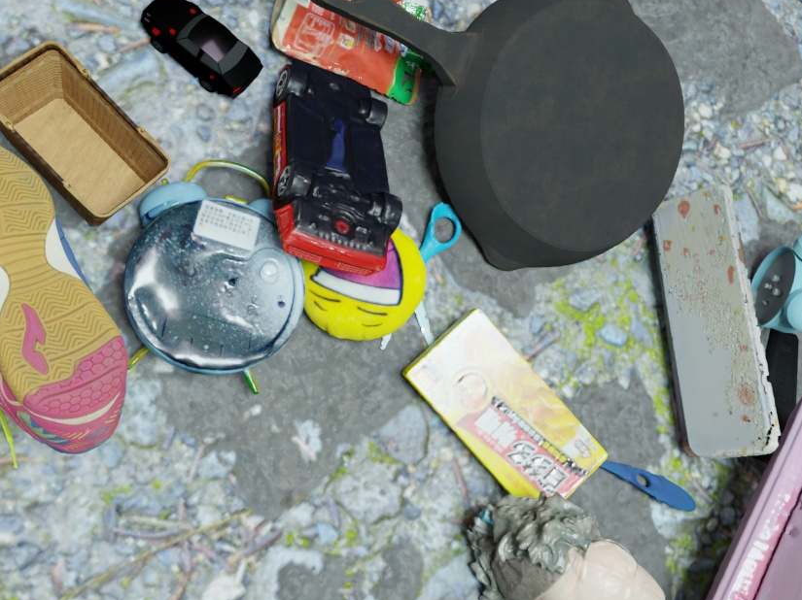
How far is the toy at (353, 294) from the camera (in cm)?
64.5
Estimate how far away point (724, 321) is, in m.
0.701
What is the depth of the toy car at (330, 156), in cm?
63.0
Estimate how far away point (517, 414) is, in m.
0.656
